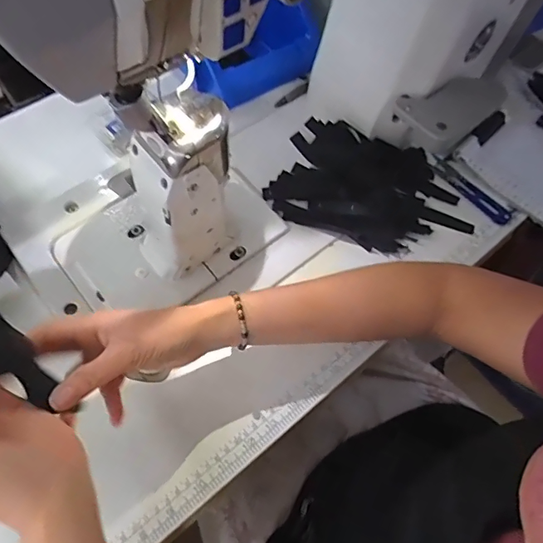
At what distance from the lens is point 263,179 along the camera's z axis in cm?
51.6

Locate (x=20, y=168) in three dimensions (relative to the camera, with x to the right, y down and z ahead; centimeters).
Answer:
(-30.8, -12.6, 56.5)

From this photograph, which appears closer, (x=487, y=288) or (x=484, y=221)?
(x=487, y=288)

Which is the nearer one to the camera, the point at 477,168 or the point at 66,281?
the point at 66,281

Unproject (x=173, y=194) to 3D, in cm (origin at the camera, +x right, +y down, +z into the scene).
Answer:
(-7.3, -5.7, 34.4)

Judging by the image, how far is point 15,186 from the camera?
55.3 cm

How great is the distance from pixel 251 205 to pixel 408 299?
0.205 meters

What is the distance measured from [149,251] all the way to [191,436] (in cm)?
18.2

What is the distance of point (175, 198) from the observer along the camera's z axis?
0.348 metres

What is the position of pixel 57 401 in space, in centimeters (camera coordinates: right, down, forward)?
(-13.9, 8.5, 30.0)

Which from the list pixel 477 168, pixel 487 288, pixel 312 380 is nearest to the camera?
pixel 487 288

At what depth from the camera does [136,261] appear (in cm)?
45.8

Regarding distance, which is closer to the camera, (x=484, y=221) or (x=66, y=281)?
(x=66, y=281)

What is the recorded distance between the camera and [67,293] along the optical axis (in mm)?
456

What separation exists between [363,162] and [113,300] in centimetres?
30.7

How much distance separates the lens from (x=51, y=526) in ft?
0.830

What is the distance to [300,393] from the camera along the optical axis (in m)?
0.417

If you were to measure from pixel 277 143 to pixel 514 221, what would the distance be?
278 mm

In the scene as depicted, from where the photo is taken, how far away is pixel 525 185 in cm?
52.3

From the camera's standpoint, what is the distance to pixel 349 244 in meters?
0.493

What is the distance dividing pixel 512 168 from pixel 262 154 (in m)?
0.288

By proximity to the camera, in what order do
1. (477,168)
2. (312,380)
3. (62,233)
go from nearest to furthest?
(312,380) → (62,233) → (477,168)

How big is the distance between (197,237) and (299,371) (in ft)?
0.509
